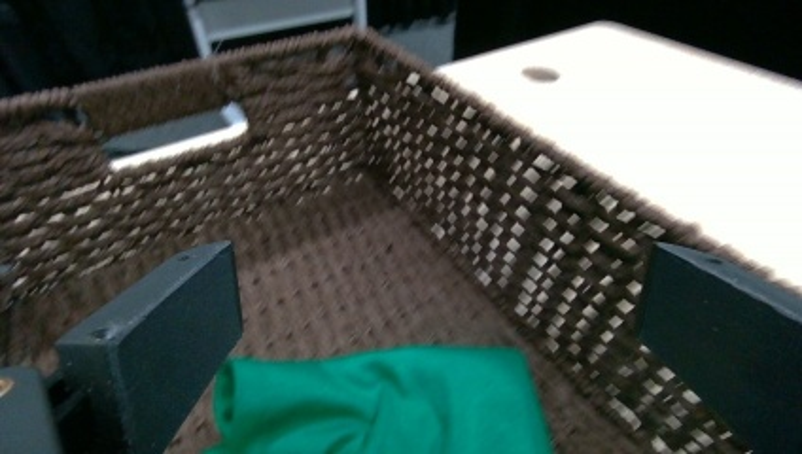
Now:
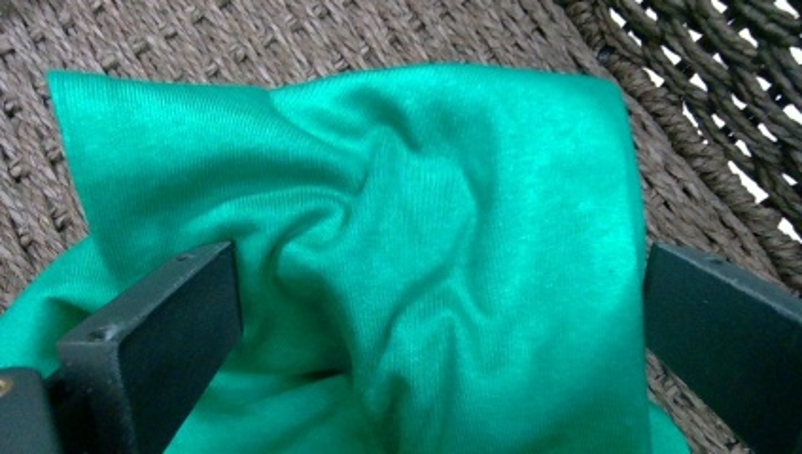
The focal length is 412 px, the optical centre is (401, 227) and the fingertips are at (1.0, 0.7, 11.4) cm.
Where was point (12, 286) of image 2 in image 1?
out of view
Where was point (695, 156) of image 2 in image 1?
[588, 395]
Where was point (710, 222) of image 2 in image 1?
[609, 442]
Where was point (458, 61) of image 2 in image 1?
[429, 343]
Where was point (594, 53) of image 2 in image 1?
[514, 330]
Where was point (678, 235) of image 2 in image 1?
[589, 453]
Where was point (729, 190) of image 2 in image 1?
[615, 419]
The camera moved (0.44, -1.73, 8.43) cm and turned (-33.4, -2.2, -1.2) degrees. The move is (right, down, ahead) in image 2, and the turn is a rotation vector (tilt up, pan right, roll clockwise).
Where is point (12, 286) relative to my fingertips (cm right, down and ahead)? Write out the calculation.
Same point in image 1: out of view, so can't triangulate
Depth by eye ≈ 13.9 cm
Right of the camera = (x - centre x) · depth / focal length = (12 - 401) · 13.9 / 412 = -13.1 cm
Down from the camera = (y - centre y) · depth / focal length = (286 - 227) · 13.9 / 412 = 2.0 cm
Offset = (right, down, depth) - fingertips = (-13.1, 2.0, 13.9) - (1.0, 0.7, 11.4) = (-14.1, 1.3, 2.5) cm
If I closed now, would that point be between the fingertips? no
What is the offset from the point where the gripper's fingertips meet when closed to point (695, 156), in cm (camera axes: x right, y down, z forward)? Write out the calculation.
Same point in image 1: (588, 395)
Lens distortion: small
With the camera's turn undone = (588, 395) rotated by (33.4, 2.2, 1.2) degrees = (595, 150)
Shift in x = 595 - 695 = -100 px
Pixels from centre = 595 - 401 = 194 px
Depth = (focal length · move right - pixels from centre · move ahead) / shift = (412 · 0.44 - 194 · 8.43) / (-100) = (181.28 - 1635.42) / (-100) = -1454.14 / (-100) = 14.5 cm
Right of the camera = (x - centre x) · depth / focal length = (695 - 401) · 14.5 / 412 = 10.3 cm
Down from the camera = (y - centre y) · depth / focal length = (156 - 227) · 14.5 / 412 = -2.5 cm
Offset = (right, down, depth) - fingertips = (10.3, -2.5, 14.5) - (1.0, 0.7, 11.4) = (9.3, -3.2, 3.1) cm
If I closed now, would that point be between the fingertips? no
